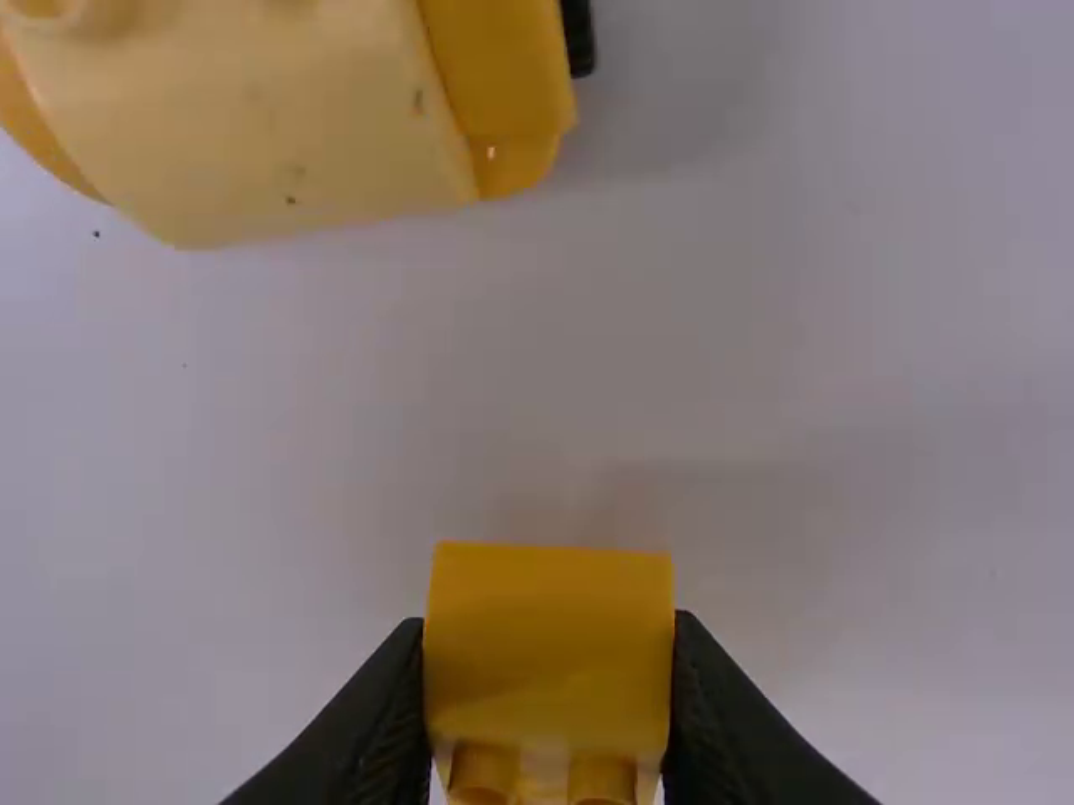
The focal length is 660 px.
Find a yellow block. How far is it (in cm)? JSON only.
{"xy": [549, 641], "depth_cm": 8.1}
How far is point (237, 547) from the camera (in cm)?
12.1
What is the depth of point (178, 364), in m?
0.104
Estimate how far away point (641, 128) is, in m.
0.084
